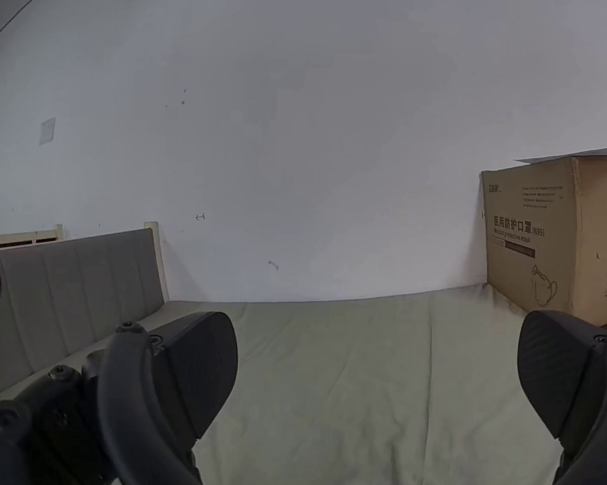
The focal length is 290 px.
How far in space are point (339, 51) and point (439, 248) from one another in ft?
3.174

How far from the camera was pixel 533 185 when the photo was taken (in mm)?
658

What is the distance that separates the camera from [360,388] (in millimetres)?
612

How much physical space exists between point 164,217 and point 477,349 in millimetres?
1380

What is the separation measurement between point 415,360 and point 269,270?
754 mm

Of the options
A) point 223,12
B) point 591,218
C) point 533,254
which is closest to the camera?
point 591,218

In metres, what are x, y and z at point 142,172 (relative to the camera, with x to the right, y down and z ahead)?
(-0.838, -0.309, 1.342)

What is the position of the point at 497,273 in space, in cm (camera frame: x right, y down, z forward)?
(76.6, 15.9, 99.1)

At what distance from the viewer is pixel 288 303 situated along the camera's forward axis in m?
1.254

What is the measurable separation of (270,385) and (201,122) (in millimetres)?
1121

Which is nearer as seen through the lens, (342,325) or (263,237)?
(342,325)

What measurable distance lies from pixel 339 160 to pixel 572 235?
0.895m

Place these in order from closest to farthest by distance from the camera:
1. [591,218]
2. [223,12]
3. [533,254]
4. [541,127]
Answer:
[591,218], [533,254], [541,127], [223,12]

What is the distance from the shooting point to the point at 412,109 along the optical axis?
1052mm

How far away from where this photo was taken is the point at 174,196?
4.331 feet

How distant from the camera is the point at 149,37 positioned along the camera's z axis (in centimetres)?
124.1

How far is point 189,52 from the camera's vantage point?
1.205m

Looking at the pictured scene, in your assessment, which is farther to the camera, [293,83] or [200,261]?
[200,261]

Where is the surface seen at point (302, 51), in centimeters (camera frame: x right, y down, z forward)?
(-4.2, -83.0, 109.7)

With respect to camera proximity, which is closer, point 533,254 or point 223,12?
point 533,254

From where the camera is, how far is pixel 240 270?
1.305m

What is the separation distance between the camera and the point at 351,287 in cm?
122.0

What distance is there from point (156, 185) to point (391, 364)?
127.9cm
